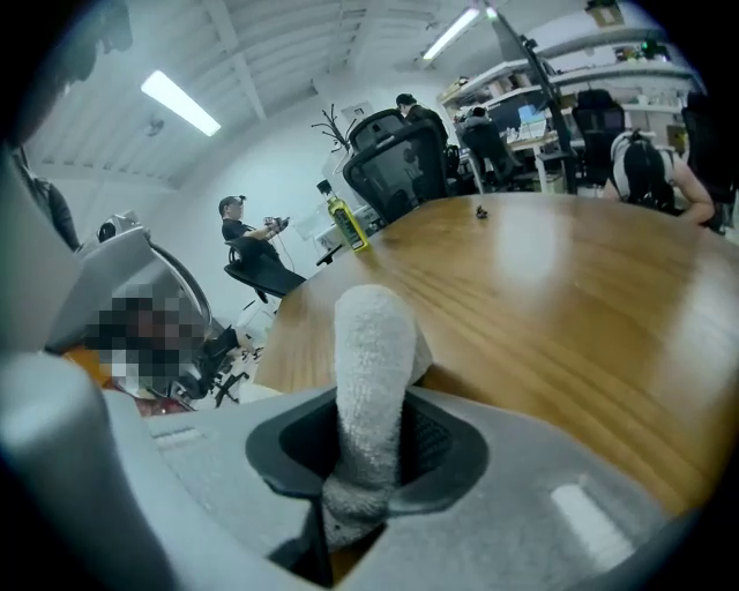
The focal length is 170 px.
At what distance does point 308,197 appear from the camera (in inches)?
89.41

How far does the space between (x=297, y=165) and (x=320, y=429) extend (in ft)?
9.743

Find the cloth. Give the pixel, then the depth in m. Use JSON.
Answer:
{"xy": [373, 345], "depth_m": 0.074}

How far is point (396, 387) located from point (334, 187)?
267.3 centimetres

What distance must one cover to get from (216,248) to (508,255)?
3325 millimetres

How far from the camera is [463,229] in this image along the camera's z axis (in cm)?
25.9

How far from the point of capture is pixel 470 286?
0.158 meters

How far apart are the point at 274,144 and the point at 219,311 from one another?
2.814 m

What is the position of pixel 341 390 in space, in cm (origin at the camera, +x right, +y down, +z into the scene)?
(-1.4, 4.5, 7.6)

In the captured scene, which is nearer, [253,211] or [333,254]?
[333,254]

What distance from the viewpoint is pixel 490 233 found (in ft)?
0.684

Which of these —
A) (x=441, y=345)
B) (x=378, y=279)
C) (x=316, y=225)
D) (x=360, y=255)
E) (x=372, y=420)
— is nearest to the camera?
(x=372, y=420)

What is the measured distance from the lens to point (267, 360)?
0.250 m

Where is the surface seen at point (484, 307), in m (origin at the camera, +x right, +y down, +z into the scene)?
(0.094, 0.010, 0.132)

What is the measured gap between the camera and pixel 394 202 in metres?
0.909

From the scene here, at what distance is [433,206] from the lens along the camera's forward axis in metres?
0.472

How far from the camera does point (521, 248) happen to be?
0.155m

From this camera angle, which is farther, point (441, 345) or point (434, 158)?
point (434, 158)
